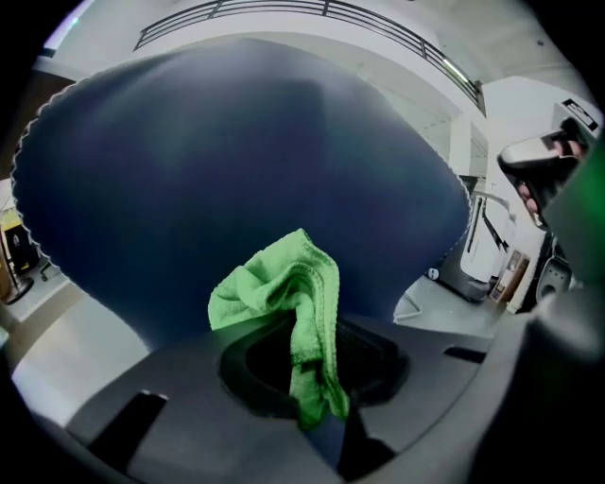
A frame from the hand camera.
In the real scene, the point at x=431, y=287 and the point at x=430, y=295 are separated by fifteen centimetres, point to point.
The estimated depth of the point at x=422, y=310 from the camera is eighty-seven centimetres.
The camera's distance to the point at x=431, y=287 comes out to one hundred fourteen centimetres.
Seen from the camera, the point at x=430, y=295 lies at a depth of one hundred four centimetres.
